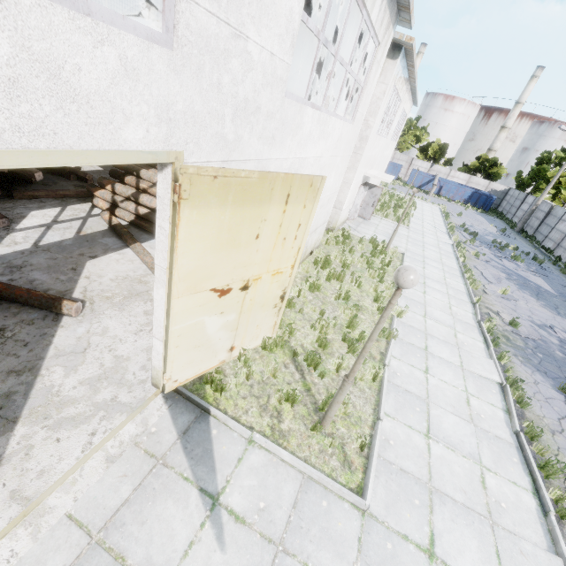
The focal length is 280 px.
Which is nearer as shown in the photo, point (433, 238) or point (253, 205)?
point (253, 205)

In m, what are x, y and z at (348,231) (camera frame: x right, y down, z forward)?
(3.42, -2.73, 14.91)

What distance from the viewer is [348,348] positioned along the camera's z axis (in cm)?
734

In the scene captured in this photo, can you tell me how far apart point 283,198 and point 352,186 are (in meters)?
10.8

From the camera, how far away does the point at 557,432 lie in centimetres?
675

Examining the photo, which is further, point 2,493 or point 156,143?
point 2,493

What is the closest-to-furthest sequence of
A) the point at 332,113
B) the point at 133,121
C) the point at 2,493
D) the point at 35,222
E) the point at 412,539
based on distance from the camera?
the point at 133,121 < the point at 2,493 < the point at 412,539 < the point at 332,113 < the point at 35,222

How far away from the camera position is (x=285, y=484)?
4.33m

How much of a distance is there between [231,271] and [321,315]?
4.48 meters

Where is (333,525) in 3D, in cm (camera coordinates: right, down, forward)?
(73, 346, 404)

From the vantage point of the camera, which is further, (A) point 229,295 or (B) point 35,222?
(B) point 35,222

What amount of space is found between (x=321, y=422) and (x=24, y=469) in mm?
4353

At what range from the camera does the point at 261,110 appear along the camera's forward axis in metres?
4.14

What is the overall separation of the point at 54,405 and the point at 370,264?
1067cm

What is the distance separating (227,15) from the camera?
288 centimetres

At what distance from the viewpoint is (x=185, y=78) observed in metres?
2.74

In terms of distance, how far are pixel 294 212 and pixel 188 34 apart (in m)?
2.67

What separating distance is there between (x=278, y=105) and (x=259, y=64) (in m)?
0.87

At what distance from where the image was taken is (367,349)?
428 cm

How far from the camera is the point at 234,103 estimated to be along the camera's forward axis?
11.6 feet

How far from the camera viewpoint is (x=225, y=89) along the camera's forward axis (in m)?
3.30

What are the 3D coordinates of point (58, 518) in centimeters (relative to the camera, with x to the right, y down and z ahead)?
(-268, 282, 339)

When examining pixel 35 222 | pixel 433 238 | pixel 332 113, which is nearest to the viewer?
pixel 332 113
